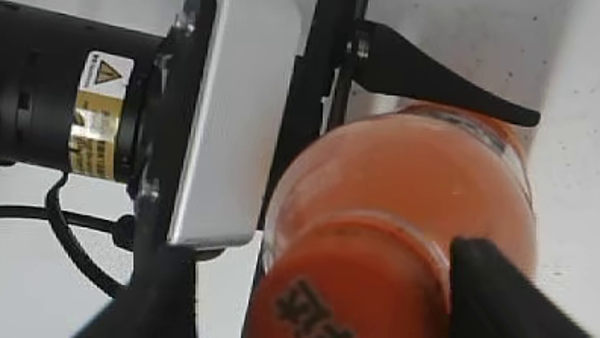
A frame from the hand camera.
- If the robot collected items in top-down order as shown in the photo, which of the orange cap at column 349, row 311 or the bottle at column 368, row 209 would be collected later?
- The orange cap.
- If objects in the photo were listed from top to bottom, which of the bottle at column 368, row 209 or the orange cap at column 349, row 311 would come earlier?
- The bottle.
